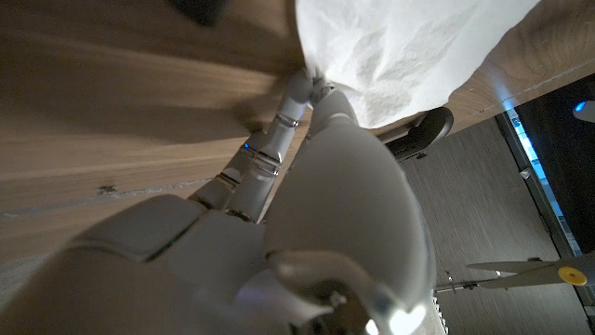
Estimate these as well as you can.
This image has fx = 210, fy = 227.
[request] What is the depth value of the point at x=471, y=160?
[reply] ~1.32 metres.
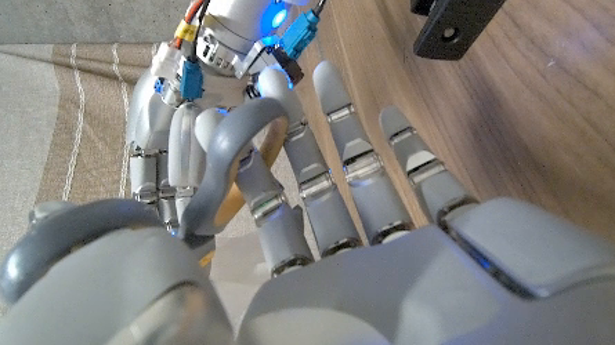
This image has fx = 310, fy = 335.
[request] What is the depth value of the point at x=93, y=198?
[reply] ~0.64 metres.
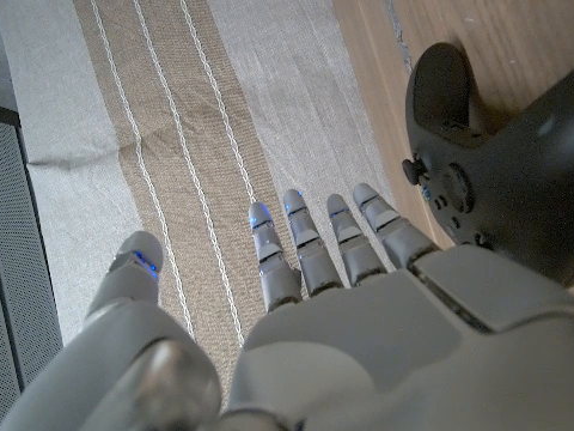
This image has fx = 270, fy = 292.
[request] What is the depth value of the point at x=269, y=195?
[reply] ~0.56 metres.
